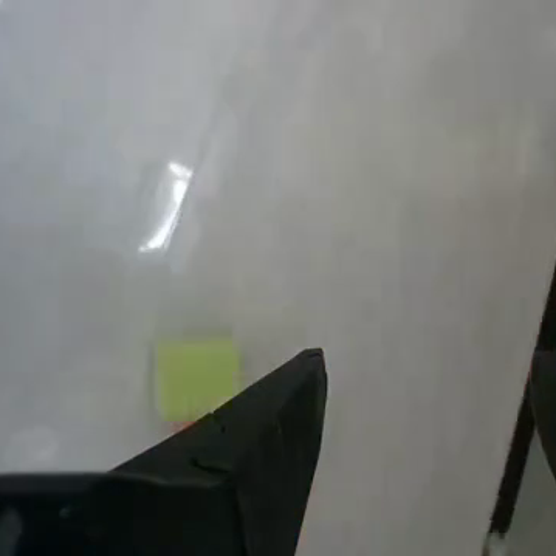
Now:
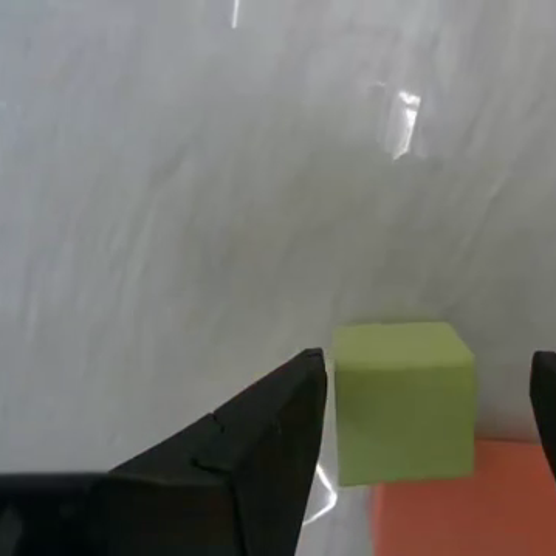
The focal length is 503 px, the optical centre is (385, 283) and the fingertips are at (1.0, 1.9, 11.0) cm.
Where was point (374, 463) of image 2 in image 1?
[181, 404]
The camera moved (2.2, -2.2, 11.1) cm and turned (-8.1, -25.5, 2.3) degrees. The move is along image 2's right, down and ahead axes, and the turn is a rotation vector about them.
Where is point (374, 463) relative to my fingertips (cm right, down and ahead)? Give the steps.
In image 1: (181, 404)
Lens distortion: small
Corrected for the turn = (181, 404) rotated by (8.1, 25.5, -2.3) degrees = (420, 327)
Parallax in y = 327 - 463 = -136 px
Pixels from centre = 327 - 283 = 44 px
Depth = (focal length * move down - pixels from centre * move ahead) / parallax = (503 * (-2.2) - 44 * 11.1) / (-136) = (-1106.6 - 488.4) / (-136) = -1595 / (-136) = 11.7 cm
Right of the camera = (x - centre x) * depth / focal length = (374 - 385) * 11.7 / 503 = -0.3 cm
Down from the camera = (y - centre y) * depth / focal length = (463 - 283) * 11.7 / 503 = 4.2 cm
Offset = (right, down, depth) - fingertips = (-0.3, 4.2, 11.7) - (1.0, 1.9, 11.0) = (-1.3, 2.3, 0.7) cm
Between the fingers? no
